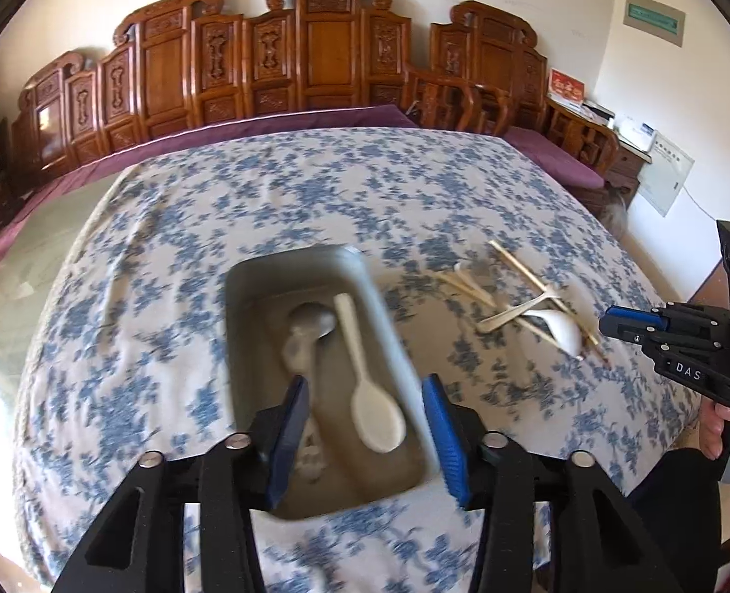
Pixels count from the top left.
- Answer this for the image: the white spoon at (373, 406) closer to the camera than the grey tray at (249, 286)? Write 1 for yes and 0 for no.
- 1
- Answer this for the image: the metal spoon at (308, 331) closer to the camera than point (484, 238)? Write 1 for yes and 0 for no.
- 1
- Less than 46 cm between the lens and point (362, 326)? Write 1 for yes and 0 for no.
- 1
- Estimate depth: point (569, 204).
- approximately 51.0 cm
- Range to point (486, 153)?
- approximately 62.0 cm
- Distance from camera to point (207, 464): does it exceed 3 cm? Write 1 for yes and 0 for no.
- 1
